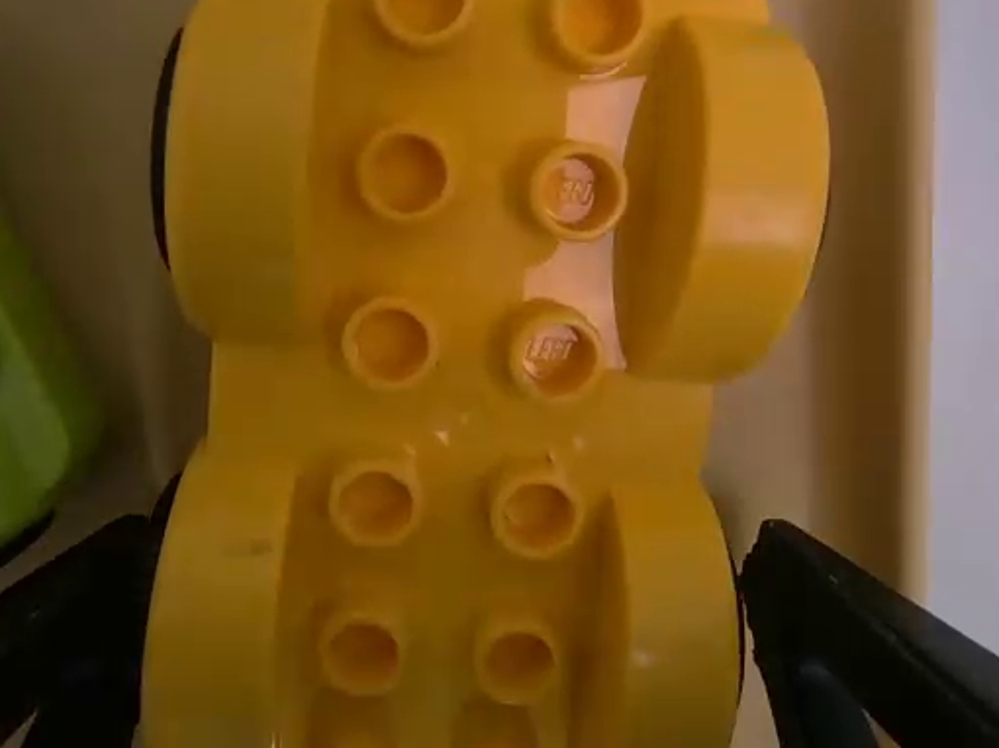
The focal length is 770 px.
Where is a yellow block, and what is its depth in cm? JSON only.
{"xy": [498, 179], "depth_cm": 7.3}
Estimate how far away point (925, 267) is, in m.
0.099
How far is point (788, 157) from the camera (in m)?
0.065
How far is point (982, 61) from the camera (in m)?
0.097
